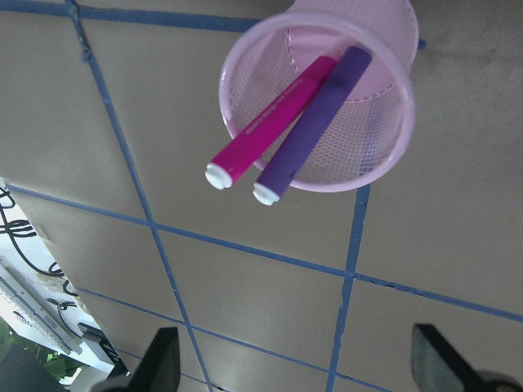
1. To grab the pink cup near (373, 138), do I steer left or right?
right
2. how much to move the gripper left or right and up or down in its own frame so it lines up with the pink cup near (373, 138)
right by 4.7 centimetres and up by 8.4 centimetres
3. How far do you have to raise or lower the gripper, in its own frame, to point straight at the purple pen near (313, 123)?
up by 8.8 centimetres
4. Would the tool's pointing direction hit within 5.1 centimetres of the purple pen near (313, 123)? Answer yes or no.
no
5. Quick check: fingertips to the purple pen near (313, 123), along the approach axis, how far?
roughly 1.1 centimetres
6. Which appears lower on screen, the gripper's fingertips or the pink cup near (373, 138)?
the gripper's fingertips
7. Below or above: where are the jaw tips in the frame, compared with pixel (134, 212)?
below
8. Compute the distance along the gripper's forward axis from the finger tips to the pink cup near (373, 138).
roughly 5.9 centimetres
